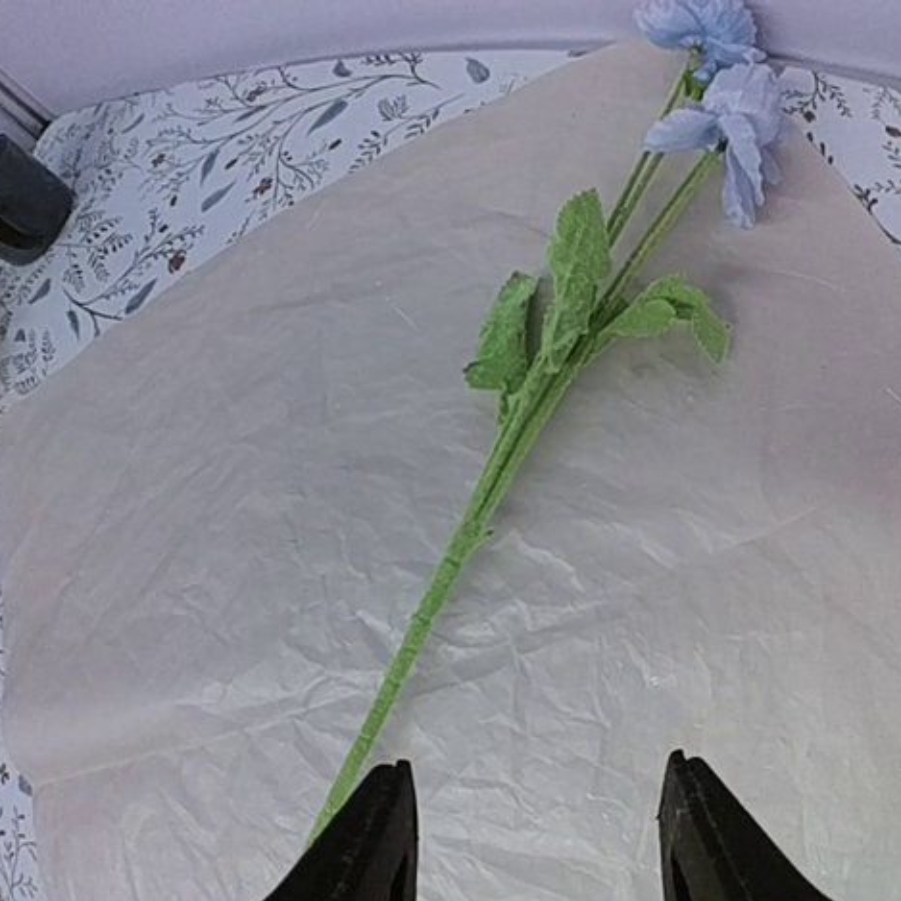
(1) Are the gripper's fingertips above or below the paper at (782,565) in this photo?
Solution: below
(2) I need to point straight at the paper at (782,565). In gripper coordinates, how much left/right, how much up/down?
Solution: 0.092 m right, then 0.043 m down
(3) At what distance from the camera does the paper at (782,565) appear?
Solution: 0.224 m
